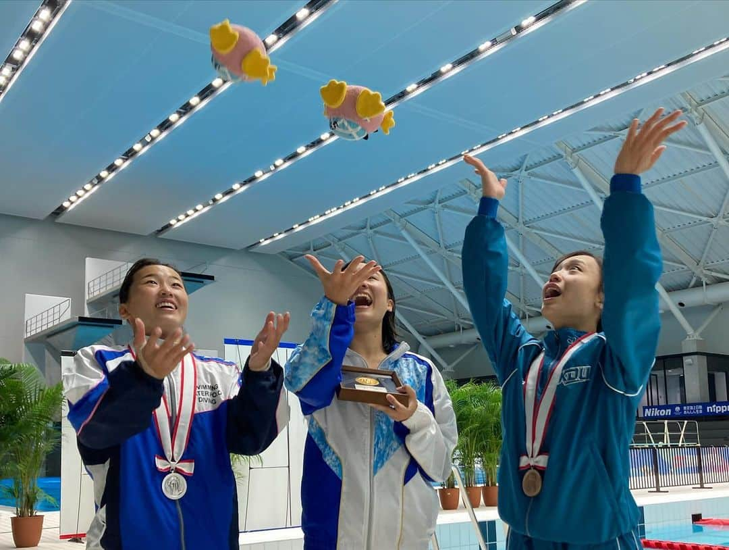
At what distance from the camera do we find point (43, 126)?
15289mm

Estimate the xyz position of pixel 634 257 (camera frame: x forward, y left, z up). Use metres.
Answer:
(2.10, -0.78, 0.05)

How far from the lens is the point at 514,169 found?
21.7m

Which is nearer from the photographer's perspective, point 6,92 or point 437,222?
point 6,92

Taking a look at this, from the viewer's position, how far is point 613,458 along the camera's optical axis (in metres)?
2.19

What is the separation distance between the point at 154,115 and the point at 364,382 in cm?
1405

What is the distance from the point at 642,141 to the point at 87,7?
11.1m

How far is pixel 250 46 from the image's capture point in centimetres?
272

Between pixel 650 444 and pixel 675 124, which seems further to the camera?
pixel 650 444

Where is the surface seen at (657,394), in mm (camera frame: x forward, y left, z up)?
(27047, -10950, -4473)

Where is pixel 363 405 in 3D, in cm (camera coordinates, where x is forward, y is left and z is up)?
(258, 0, -46)

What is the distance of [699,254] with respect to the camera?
23.5 metres

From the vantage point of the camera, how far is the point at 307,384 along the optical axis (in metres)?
2.45

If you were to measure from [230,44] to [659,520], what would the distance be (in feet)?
31.5

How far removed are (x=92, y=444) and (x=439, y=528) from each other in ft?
21.3

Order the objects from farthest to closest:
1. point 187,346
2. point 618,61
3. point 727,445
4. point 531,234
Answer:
point 531,234, point 727,445, point 618,61, point 187,346

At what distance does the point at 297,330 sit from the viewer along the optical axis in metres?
29.2

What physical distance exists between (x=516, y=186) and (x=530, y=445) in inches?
812

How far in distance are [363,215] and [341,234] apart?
15.2 feet

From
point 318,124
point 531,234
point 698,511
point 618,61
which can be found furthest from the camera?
point 531,234

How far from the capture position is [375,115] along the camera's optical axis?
3064mm

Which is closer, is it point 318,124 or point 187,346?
point 187,346

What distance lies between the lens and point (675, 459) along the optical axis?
1442cm
